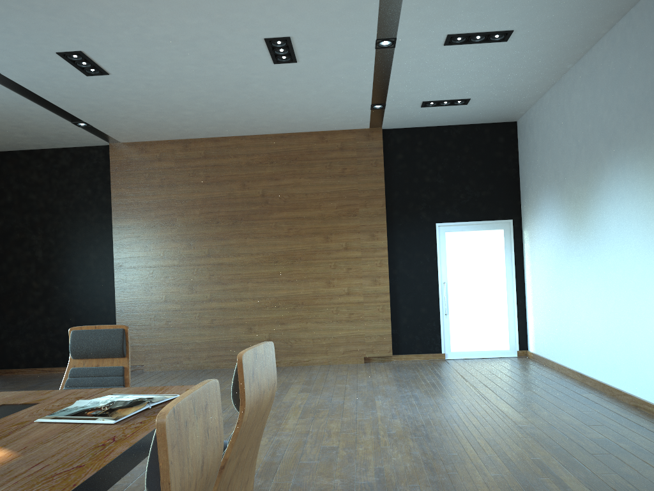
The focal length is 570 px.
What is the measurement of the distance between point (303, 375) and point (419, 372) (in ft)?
5.37

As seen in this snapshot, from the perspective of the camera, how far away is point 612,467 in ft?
12.6

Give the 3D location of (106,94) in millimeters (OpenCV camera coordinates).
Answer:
(-2680, -2152, 6872)

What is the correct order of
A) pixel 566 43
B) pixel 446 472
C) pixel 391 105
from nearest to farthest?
pixel 446 472 → pixel 566 43 → pixel 391 105

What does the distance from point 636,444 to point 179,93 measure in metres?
6.04

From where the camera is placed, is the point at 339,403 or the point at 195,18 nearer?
the point at 195,18

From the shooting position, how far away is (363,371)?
8.15 m

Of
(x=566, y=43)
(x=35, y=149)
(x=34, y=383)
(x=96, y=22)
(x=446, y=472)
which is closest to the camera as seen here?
(x=446, y=472)

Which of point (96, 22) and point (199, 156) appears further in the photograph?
point (199, 156)

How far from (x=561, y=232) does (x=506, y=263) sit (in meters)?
1.76

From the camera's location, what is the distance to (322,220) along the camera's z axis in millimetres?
8994

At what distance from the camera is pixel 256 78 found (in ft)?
21.6

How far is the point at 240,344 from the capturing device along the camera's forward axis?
356 inches

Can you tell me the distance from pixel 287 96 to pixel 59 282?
5022 millimetres

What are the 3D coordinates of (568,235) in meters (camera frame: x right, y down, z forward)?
(2.99, -0.45, 7.01)

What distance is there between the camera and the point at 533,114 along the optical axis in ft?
26.7

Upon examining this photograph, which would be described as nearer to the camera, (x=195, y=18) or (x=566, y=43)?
(x=195, y=18)

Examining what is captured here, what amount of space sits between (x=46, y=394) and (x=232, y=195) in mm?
6308

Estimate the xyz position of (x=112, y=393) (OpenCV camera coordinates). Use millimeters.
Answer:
(-1142, 647, 3007)

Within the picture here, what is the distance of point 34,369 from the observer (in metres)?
9.30

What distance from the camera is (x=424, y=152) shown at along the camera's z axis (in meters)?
9.02

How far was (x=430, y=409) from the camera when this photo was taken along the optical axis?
569cm

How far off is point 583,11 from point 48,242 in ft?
27.3
